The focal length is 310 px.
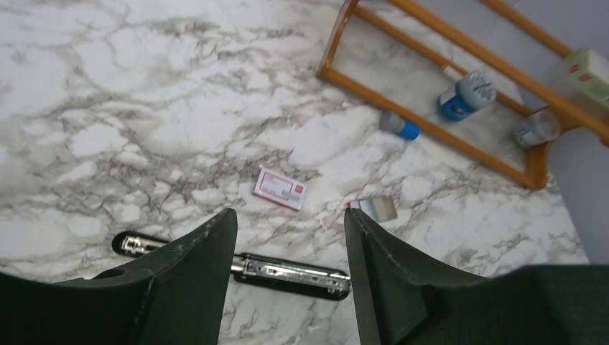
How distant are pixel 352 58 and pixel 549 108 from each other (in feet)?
1.32

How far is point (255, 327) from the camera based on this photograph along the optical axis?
373 millimetres

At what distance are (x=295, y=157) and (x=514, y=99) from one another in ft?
1.81

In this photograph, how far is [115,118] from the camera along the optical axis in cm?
38.5

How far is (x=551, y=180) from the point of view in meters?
0.67

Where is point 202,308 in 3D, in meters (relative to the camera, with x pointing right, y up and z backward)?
(-0.033, -0.041, -0.096)

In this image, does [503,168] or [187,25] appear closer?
[187,25]

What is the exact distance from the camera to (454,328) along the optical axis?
5.2 cm

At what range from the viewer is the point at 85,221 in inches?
13.47

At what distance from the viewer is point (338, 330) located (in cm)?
40.8

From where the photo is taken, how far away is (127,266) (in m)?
0.08

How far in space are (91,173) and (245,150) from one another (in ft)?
0.60

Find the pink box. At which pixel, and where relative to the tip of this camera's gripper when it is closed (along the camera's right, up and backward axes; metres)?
[280,188], offset (-0.030, 0.002, -0.276)

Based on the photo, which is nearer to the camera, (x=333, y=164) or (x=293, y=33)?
(x=333, y=164)

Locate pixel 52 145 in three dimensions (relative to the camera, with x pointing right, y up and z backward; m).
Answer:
(-0.292, 0.035, -0.352)

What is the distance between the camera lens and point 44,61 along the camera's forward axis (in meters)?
0.38

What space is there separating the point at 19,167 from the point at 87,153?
0.06 m

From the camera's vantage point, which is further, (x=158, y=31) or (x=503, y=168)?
(x=503, y=168)

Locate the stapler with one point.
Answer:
(287, 272)
